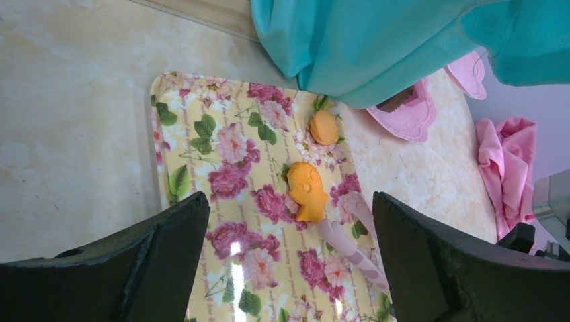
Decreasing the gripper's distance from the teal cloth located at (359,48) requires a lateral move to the right.
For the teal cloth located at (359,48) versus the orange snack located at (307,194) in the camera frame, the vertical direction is up.
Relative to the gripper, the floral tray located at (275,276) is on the left.
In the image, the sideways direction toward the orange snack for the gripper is right.
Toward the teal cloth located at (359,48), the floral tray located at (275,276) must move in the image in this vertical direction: up.
